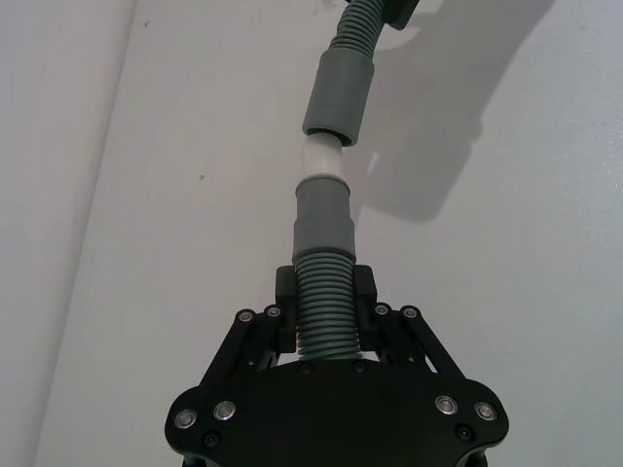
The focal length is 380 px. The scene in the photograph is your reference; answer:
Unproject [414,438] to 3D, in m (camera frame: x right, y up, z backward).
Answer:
(0.022, -0.043, -0.079)

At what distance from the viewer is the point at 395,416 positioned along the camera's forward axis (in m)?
0.084

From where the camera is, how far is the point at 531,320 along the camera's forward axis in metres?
0.172

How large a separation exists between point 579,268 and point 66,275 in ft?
1.292

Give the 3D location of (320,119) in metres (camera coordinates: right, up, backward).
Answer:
(0.004, 0.049, -0.163)

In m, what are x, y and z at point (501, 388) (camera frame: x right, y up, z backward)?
(0.084, -0.067, -0.167)

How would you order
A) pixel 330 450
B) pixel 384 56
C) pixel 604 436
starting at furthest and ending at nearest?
pixel 384 56 → pixel 604 436 → pixel 330 450

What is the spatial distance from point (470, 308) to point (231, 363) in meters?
0.126

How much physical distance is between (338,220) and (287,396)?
0.076 m

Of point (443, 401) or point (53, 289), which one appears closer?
point (443, 401)

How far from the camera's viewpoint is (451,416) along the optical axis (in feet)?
0.283

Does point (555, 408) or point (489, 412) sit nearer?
point (489, 412)

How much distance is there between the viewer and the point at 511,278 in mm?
183

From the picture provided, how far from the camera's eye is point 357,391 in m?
0.090

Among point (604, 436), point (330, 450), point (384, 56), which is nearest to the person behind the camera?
point (330, 450)

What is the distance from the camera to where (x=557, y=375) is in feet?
0.528

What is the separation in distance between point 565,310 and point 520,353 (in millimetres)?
28

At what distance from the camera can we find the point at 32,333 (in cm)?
33.3

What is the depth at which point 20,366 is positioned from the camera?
322mm

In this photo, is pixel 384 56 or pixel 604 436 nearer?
pixel 604 436

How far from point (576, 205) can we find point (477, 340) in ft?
0.270

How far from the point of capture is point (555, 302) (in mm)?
172
